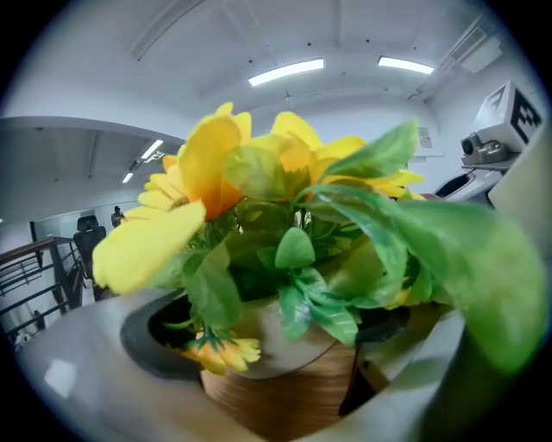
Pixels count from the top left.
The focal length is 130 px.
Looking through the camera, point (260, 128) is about 117 in away.
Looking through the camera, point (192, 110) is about 70 in away.
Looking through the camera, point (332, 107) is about 94 in away.
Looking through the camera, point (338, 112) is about 94 in away.
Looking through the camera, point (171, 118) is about 55 in away.
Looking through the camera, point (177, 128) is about 61 in away.
